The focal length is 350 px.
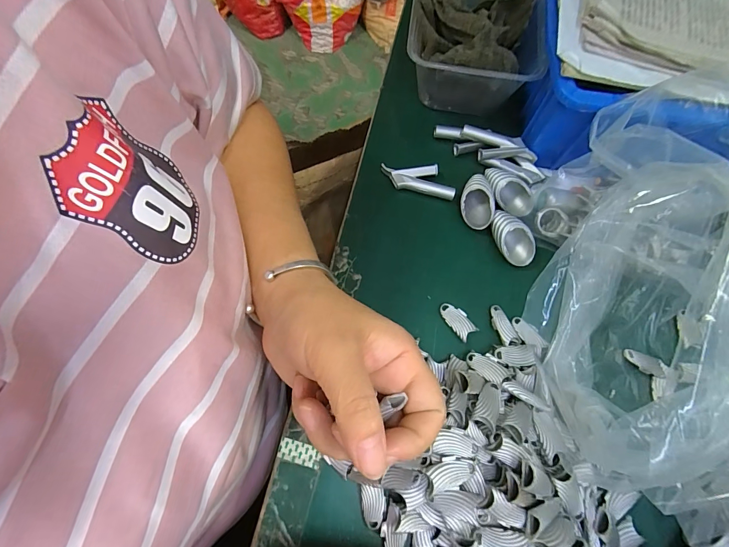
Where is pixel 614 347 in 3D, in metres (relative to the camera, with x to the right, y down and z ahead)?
(0.174, 0.051, 0.247)

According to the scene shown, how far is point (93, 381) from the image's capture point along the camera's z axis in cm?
15.8

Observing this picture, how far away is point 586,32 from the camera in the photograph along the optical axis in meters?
0.230

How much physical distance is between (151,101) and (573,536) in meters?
0.309

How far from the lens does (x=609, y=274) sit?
0.773 ft

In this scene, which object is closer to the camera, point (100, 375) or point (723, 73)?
point (100, 375)

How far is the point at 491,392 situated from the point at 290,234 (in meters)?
0.163

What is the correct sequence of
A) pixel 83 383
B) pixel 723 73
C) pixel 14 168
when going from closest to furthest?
pixel 14 168 → pixel 83 383 → pixel 723 73

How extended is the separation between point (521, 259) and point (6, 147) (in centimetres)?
28.9

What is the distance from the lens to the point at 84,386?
0.157 meters

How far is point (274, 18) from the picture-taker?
1.421 meters

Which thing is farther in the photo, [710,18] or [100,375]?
[710,18]

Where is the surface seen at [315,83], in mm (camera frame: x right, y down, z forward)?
(-186, -724, 1344)

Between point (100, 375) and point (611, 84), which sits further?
point (611, 84)

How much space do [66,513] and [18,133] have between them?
0.150 m

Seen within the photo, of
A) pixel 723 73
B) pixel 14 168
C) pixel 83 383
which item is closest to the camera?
pixel 14 168

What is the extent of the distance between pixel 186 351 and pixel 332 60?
1.480 m

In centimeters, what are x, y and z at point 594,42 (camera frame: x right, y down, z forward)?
(14.9, -15.0, 22.9)

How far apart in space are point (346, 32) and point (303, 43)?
178 millimetres

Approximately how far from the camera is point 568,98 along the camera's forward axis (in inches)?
9.24

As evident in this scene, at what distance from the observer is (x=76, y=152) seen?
0.120 meters

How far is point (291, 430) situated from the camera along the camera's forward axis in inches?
9.34

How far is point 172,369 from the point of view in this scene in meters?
0.174
